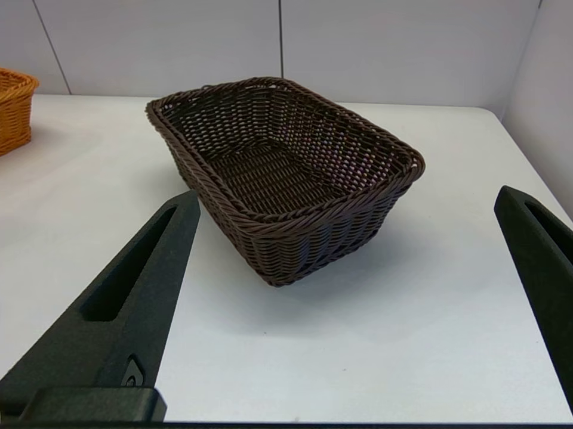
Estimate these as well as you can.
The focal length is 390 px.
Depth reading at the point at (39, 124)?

~64.2 centimetres.

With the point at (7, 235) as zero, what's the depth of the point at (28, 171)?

~10.0 centimetres.

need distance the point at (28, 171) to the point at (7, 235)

~13.5 centimetres.

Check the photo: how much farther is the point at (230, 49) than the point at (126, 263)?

~56.7 centimetres.

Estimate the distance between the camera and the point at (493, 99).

~66.3 centimetres.

